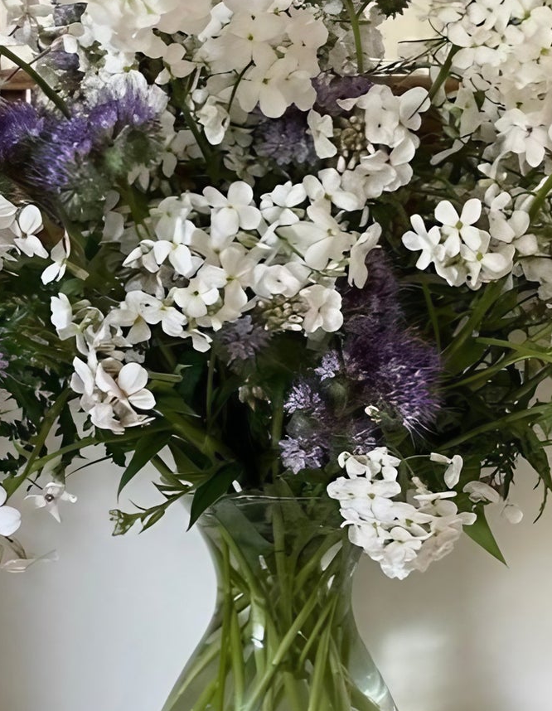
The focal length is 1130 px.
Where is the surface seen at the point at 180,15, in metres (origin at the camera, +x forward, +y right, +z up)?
(0.60, -0.05, 0.18)

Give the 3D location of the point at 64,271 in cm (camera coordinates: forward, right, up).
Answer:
(60, -11, 4)

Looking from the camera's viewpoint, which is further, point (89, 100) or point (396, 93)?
point (396, 93)

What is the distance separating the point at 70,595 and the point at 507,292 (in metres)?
0.51

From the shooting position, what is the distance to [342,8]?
70 centimetres

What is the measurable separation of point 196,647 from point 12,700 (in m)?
0.25

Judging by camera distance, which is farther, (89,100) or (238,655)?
(238,655)

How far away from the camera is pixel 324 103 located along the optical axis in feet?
2.19

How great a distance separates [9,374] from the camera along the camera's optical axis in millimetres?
674

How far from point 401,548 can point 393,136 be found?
228 millimetres

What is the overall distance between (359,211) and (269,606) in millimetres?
285

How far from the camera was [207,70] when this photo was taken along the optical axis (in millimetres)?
657

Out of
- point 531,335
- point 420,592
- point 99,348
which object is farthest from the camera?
point 420,592

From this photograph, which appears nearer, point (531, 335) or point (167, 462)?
point (531, 335)

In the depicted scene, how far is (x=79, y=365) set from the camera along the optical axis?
23.3 inches

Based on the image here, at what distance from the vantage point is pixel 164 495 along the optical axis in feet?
3.16

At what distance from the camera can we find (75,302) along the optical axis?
622 millimetres

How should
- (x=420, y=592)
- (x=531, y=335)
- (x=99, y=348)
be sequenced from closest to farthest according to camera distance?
(x=99, y=348) < (x=531, y=335) < (x=420, y=592)

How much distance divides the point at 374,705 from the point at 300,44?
47 centimetres

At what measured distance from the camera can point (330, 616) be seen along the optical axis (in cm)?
80

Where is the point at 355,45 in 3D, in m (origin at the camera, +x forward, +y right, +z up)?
(0.71, 0.05, 0.19)

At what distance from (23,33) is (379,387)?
1.00ft

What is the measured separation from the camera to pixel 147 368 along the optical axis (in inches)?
28.2
